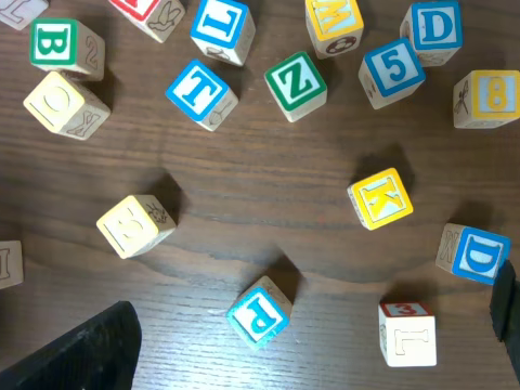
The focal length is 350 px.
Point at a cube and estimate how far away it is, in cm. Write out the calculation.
Position in the image: (391, 72)
Opposite edges: (362, 86), (417, 60)
Size in the image = √((417 - 362)² + (86 - 60)²) = 61 px
Real size ≈ 3.8 cm
Depth = focal length × real size / size in the image = 350 × 3.8 / 61 = 21.8 cm
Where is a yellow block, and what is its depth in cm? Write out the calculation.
Position in the image: (379, 196)
Opposite edges: (357, 210), (404, 188)
Size in the image = √((404 - 357)² + (210 - 188)²) = 52 px
Real size ≈ 3.2 cm
Depth = focal length × real size / size in the image = 350 × 3.2 / 52 = 21.5 cm
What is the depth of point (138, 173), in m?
0.249
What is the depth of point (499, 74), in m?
0.215
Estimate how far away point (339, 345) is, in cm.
24.5
